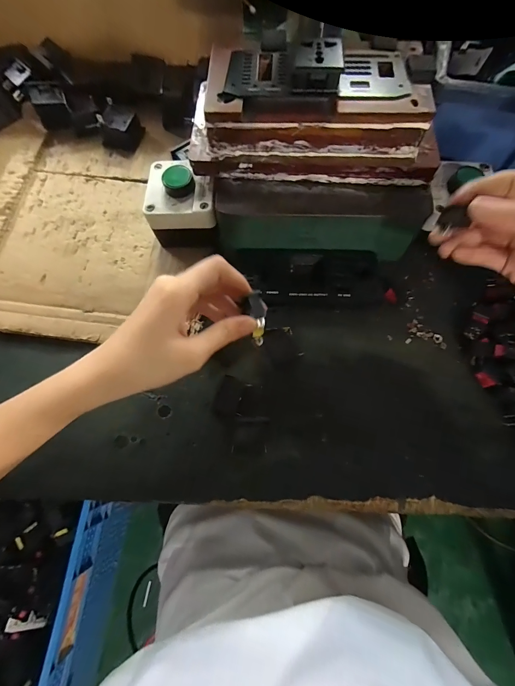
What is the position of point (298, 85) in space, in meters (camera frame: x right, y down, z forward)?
(0.032, -0.202, 0.240)

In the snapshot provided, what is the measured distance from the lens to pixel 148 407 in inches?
11.15

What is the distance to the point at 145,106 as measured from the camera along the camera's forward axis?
381 mm

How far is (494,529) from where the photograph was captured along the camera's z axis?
86.8cm

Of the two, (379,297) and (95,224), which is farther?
(95,224)

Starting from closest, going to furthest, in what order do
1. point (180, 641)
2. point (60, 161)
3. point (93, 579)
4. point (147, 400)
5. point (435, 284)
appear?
point (180, 641), point (147, 400), point (435, 284), point (60, 161), point (93, 579)

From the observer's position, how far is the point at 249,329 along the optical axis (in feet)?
0.739

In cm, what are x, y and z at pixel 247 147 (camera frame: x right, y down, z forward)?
(-0.8, -16.7, 26.3)

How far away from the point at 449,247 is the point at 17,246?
409 millimetres

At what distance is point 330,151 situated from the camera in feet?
0.864

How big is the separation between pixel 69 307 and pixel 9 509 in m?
0.741

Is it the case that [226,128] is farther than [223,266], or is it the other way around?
[226,128]

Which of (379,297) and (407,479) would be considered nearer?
(407,479)

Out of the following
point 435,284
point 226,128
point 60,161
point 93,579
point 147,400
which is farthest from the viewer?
point 93,579

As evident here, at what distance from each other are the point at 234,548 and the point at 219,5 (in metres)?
0.581

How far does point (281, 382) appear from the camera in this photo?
0.290 m

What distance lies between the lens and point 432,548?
852mm

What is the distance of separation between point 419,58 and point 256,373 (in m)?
0.292

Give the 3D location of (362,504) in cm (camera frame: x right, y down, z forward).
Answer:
(8.7, 13.4, 25.4)

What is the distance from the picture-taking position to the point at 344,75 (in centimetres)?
24.5

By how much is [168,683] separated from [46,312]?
1.011ft

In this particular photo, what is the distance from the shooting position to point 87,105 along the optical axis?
35.8 centimetres

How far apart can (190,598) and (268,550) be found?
90 mm
